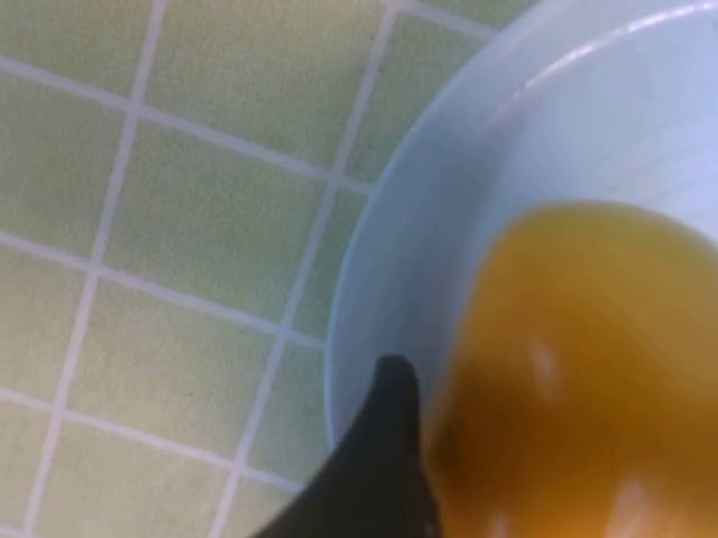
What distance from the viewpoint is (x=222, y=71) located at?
6.18 inches

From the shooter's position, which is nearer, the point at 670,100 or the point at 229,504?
the point at 670,100

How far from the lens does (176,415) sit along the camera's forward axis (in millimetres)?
178

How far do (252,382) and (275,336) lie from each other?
0.046 feet

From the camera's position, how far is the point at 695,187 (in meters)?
0.14

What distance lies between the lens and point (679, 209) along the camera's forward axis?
0.15 meters

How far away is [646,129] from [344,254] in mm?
70

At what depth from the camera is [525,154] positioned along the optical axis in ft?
0.47

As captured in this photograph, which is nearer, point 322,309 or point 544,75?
point 544,75

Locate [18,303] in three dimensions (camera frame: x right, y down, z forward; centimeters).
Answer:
(-8.4, 0.5, 17.0)

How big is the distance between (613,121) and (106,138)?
114 mm

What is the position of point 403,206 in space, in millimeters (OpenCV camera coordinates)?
(10, -17, 147)

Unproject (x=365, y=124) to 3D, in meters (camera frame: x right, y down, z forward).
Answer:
(0.002, -0.036, 0.156)

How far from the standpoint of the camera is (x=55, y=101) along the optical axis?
158 millimetres

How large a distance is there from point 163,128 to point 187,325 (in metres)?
0.05

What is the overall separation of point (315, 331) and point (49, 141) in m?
0.08

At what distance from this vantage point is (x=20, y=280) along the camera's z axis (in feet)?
0.55

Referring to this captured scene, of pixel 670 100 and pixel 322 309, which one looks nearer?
pixel 670 100

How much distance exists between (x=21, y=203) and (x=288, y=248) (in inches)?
2.53

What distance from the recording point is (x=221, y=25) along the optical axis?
0.506 feet

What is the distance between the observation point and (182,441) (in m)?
0.18
